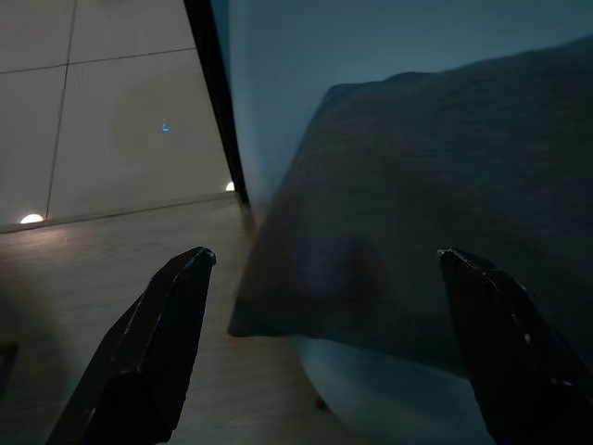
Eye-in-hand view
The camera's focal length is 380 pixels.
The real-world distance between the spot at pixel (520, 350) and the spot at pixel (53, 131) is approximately 1.24m.
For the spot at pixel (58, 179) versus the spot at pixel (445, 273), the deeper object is the spot at pixel (58, 179).
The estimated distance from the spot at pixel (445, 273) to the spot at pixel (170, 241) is 0.81m.
